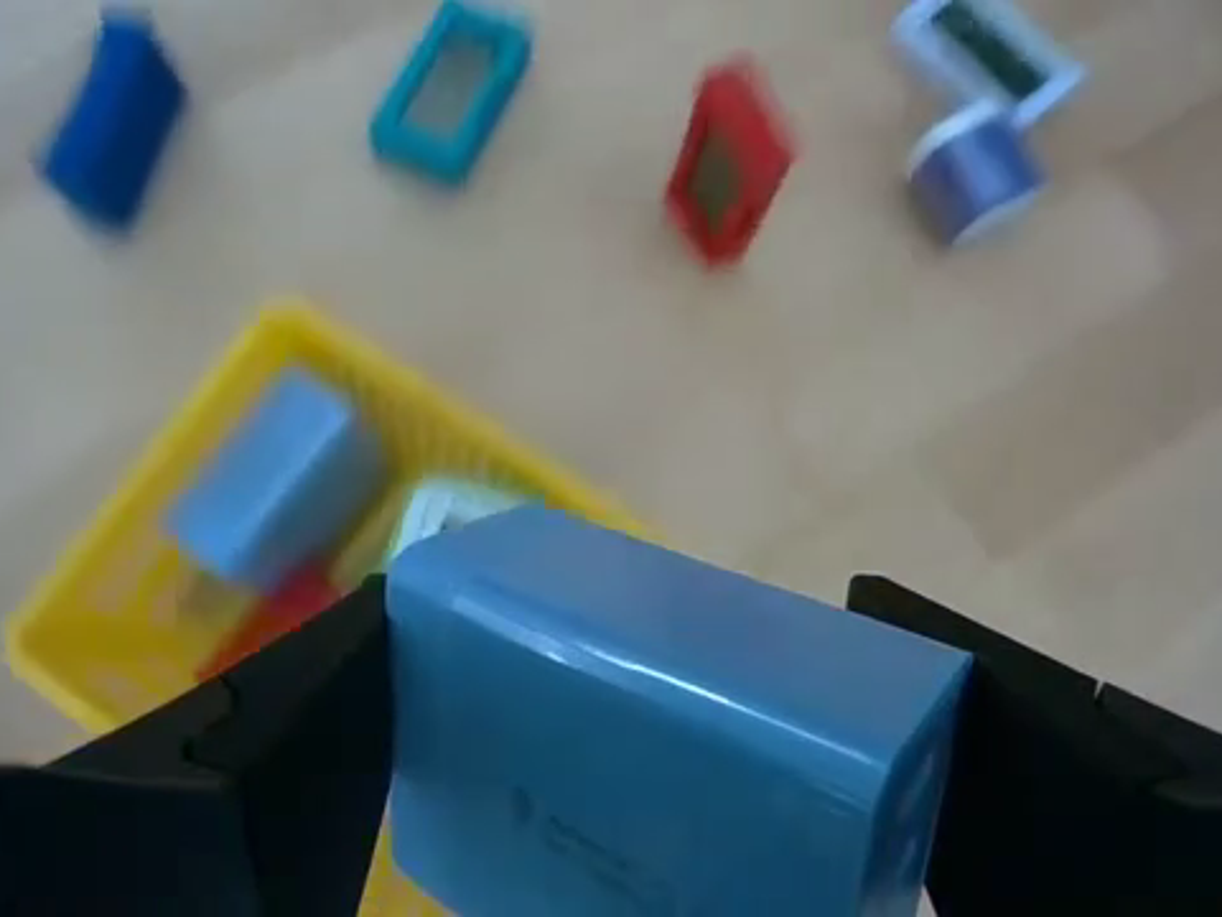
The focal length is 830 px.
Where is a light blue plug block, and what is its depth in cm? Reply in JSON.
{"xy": [286, 485], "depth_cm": 21.0}
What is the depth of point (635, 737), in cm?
7.2
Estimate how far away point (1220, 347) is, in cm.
29.4
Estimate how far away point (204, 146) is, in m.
0.296
